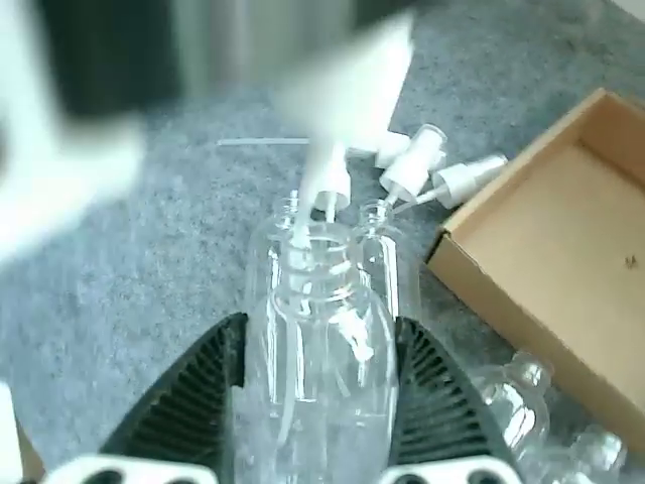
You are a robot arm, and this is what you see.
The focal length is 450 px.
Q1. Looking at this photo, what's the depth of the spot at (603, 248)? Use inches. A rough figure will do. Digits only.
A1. 10

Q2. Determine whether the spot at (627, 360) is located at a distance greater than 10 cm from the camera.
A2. yes

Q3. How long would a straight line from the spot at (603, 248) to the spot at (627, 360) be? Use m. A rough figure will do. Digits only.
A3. 0.07

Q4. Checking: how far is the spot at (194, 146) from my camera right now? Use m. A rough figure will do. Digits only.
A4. 0.28

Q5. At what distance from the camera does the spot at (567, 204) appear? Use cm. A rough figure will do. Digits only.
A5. 28

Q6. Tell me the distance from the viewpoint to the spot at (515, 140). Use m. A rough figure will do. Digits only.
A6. 0.30

